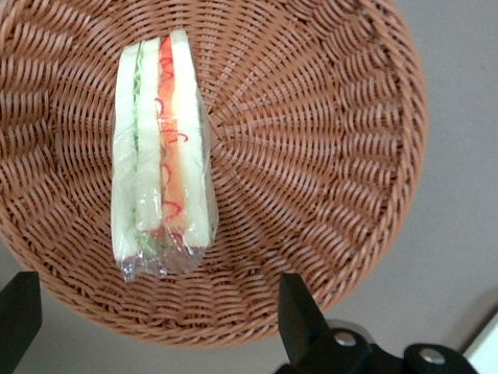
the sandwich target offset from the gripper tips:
0.2 inches to the left, 1.4 inches up and 2.2 inches forward
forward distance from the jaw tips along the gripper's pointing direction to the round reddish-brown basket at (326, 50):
5.6 inches
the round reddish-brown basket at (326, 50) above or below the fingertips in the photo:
above
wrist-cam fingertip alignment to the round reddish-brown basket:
4.2 inches to the right and 4.0 inches up
